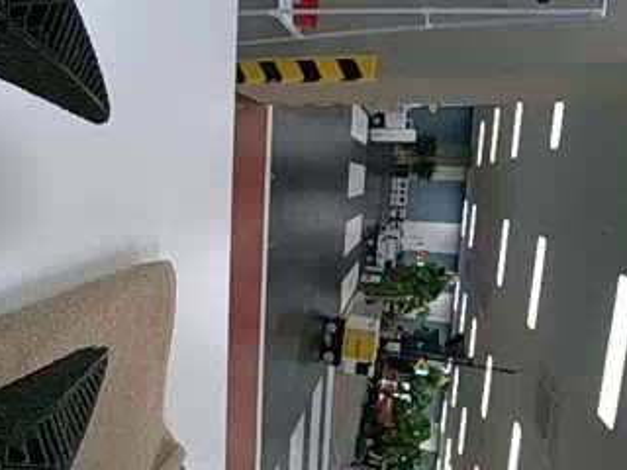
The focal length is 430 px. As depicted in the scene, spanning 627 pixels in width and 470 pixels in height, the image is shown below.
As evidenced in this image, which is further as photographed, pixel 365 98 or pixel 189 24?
pixel 365 98

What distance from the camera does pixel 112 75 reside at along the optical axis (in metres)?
0.292

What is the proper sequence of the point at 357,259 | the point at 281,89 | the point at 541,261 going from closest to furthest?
the point at 281,89, the point at 541,261, the point at 357,259

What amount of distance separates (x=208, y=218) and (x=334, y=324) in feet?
17.265

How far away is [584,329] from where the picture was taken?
4314mm

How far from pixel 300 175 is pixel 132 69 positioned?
365.1cm

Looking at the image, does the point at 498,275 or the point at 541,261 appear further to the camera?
the point at 498,275

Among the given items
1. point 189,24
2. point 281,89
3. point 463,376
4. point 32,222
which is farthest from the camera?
point 463,376

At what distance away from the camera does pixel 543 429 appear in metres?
5.028

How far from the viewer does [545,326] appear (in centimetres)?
543.5

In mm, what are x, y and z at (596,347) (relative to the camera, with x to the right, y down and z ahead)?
(2553, 1022, 4027)

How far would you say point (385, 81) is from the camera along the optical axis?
1985 mm

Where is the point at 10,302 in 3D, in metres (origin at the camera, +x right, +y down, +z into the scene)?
(-0.175, 0.039, 0.231)

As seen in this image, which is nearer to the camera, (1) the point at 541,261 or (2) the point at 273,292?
(2) the point at 273,292

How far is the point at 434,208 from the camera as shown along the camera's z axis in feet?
46.679

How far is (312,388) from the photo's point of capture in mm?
5147

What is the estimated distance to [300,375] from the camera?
4.557 metres

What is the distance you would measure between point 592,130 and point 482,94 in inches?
120.23

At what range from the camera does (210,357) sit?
0.484 m

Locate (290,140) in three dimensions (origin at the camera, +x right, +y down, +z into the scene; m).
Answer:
(-0.197, -0.801, 3.575)

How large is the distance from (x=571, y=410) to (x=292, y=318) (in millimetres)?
2955

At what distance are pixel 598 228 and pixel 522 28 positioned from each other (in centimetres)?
317.3

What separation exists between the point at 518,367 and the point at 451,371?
6.642 m
